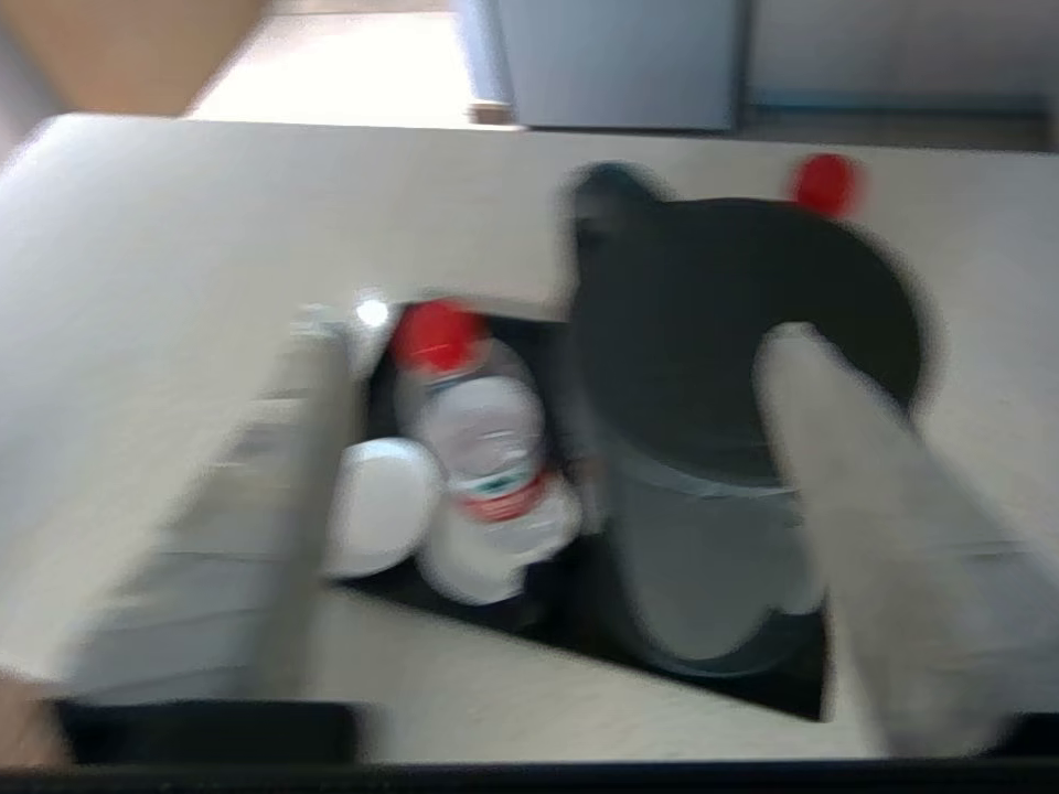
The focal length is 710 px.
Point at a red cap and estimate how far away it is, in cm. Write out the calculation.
Position in the image: (826, 183)
Endpoints: (793, 175), (859, 192)
Size in pixels = √((859 - 793)² + (192 - 175)²) = 68 px
Real size ≈ 5.1 cm
Distance from the camera = focal length · real size / size in pixels = 710 · 5.1 / 68 = 53.2 cm
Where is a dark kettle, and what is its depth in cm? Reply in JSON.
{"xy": [734, 331], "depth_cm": 22.3}
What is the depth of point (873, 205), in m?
0.561
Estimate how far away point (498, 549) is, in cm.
44.0
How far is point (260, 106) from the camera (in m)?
2.424
